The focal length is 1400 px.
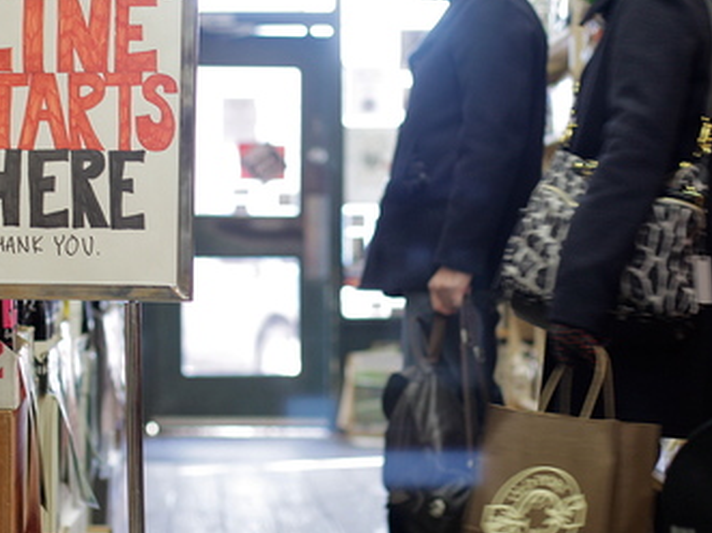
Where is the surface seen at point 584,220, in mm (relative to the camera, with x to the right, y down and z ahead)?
(321, -66, 1991)

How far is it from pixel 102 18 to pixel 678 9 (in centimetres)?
83

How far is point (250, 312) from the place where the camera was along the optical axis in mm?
7290

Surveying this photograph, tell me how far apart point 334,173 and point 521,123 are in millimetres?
4443

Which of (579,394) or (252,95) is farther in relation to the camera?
(252,95)

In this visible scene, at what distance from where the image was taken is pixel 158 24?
189 centimetres

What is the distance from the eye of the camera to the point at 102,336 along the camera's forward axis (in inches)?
144

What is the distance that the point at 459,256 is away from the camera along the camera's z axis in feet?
9.54

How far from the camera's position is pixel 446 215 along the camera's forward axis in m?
2.99

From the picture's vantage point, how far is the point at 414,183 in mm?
3124

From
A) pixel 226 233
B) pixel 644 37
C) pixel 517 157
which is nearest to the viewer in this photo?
pixel 644 37

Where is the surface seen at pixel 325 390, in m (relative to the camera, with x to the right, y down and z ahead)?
(-0.16, 0.64, 7.31)

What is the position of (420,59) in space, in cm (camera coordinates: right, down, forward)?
(15, -48, 323)

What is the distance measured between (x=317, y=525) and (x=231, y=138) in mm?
3206

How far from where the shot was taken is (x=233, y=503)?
494 cm

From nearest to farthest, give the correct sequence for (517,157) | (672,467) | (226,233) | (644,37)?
(672,467), (644,37), (517,157), (226,233)

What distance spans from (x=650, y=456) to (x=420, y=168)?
1.38 m

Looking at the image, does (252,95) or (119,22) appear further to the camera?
(252,95)

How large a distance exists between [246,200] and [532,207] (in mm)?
5231

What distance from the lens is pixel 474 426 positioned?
2983mm

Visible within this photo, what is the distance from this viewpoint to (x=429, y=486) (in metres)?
2.98

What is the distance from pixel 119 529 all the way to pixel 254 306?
11.0ft
